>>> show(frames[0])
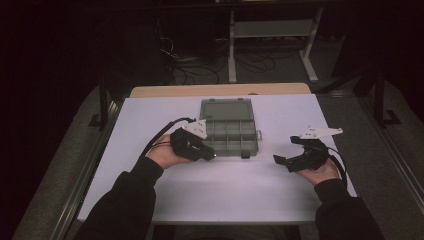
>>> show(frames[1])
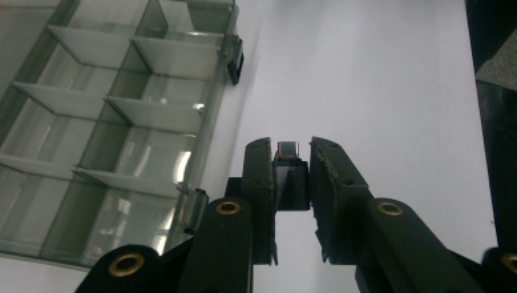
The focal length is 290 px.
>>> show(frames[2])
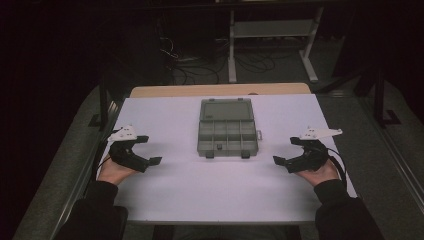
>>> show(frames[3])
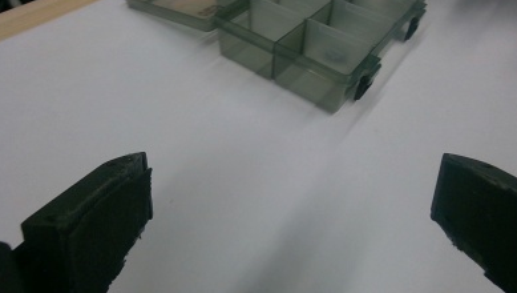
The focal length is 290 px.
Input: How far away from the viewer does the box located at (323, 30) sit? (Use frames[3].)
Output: 24.3 cm
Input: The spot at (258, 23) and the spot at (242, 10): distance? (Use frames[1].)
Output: 2.1 cm
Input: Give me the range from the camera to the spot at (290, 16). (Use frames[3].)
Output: 25.5 cm
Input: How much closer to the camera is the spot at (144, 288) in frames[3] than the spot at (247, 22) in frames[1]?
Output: 9.7 cm
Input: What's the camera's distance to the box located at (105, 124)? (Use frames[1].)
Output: 18.8 cm
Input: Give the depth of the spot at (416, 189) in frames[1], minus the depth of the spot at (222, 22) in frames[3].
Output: -4.1 cm
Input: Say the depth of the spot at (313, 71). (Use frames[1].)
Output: 24.0 cm
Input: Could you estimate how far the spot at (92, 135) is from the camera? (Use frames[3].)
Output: 22.4 cm
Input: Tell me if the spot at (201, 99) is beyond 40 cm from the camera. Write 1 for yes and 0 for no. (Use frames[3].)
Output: 0
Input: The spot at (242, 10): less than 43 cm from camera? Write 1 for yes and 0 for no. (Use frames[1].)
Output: 1
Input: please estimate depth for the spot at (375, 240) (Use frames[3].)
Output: 18.1 cm
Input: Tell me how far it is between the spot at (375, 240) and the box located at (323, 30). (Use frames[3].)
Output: 17.1 cm
